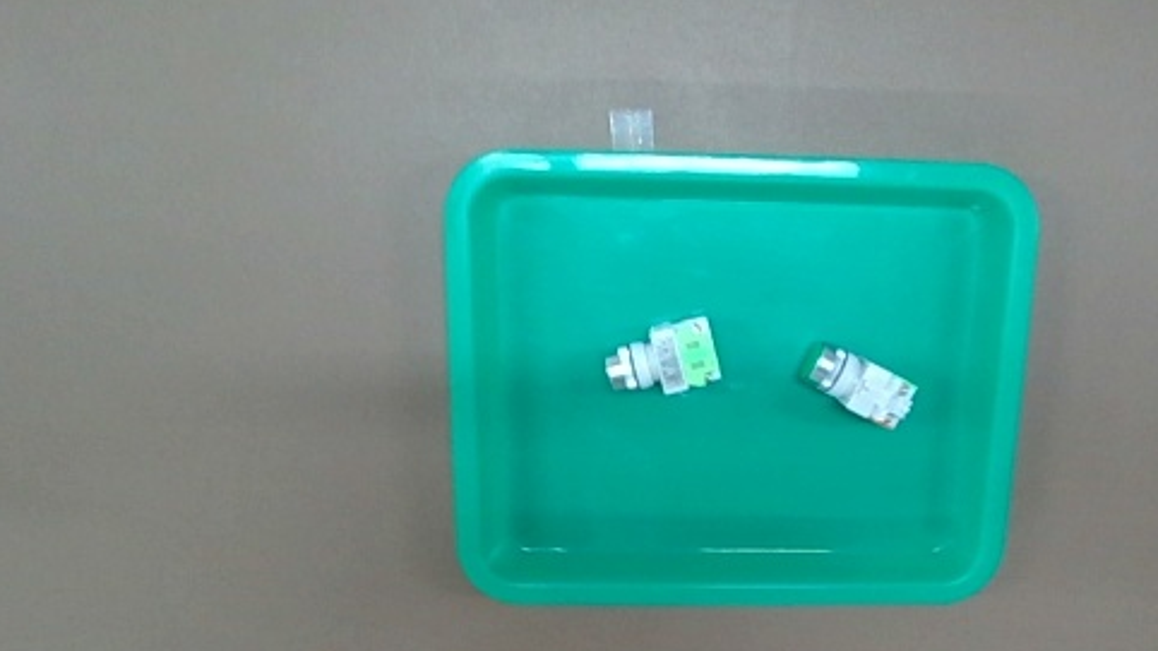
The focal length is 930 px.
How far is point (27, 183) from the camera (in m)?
0.513
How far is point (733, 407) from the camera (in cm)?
56.9
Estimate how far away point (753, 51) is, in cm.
52.0
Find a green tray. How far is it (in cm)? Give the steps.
Pixel: (491, 553)
Endpoints: (450, 377), (1024, 377)
Span in pixels = 1024 - 450 = 574 px
True span ≈ 33.2 cm
Depth = focal length · true span / span in pixels = 930 · 33.2 / 574 = 53.8 cm
